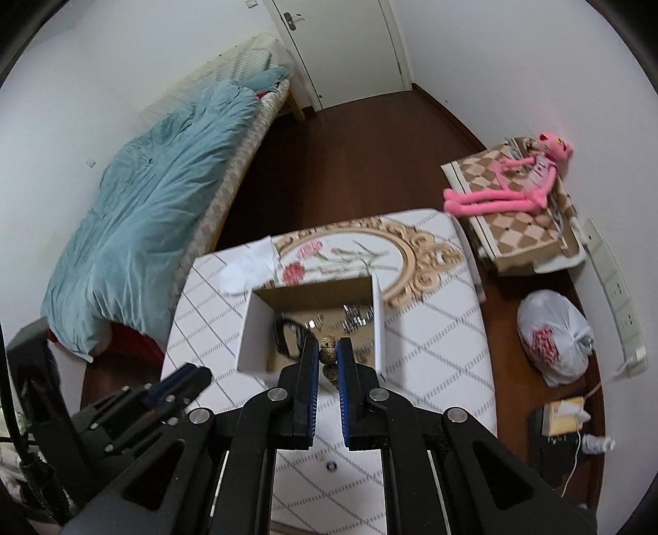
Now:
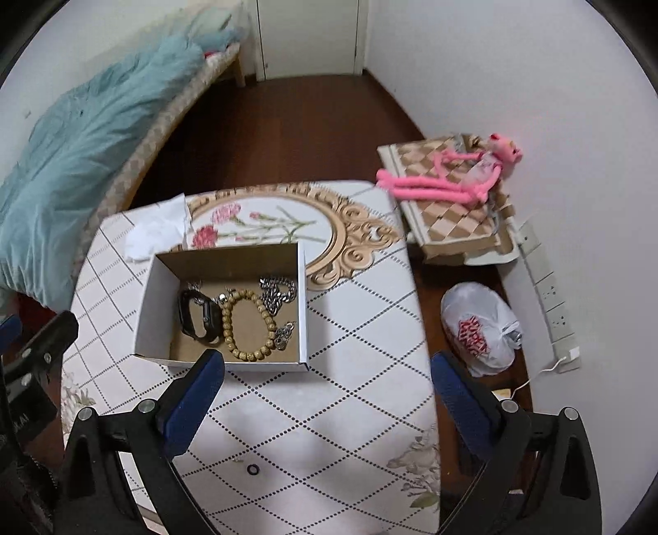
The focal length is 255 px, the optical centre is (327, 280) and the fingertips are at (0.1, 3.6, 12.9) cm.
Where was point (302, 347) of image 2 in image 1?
[377, 361]
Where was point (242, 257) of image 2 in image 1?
[326, 288]
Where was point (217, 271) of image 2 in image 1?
[306, 301]
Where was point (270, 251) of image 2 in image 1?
[349, 283]
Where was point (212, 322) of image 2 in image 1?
[304, 343]
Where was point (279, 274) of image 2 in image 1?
[359, 301]
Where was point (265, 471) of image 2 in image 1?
[341, 467]
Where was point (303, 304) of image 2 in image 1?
[378, 326]
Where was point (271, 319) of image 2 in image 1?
[354, 339]
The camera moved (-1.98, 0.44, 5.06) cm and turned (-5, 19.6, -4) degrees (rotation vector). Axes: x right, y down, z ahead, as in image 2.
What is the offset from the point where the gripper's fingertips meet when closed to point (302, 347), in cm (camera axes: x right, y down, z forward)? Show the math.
Same point in image 1: (377, 361)
Lens distortion: too large to triangulate
Estimated depth ≈ 20.5 cm
Right of the camera ≈ -2.1 cm
Down from the camera ≈ 5.6 cm
Offset = (right, down, depth) - fingertips = (-2.1, 5.6, 20.5) - (0.1, 3.6, 12.9) = (-2.2, 2.0, 7.6) cm
Between the fingers? no
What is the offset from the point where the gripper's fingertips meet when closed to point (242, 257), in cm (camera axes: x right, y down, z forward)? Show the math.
Same point in image 1: (326, 288)
Lens distortion: small
With the camera's turn undone = (326, 288) rotated by (5, -19.6, 4) degrees = (235, 262)
Disparity in x = 235 - 242 = -7 px, too small to triangulate
Estimated depth ≈ 26.8 cm
Right of the camera ≈ -9.3 cm
Down from the camera ≈ -2.5 cm
Offset = (right, down, depth) - fingertips = (-9.3, -2.5, 26.8) - (0.1, 3.6, 12.9) = (-9.4, -6.1, 13.9) cm
Between the fingers? no
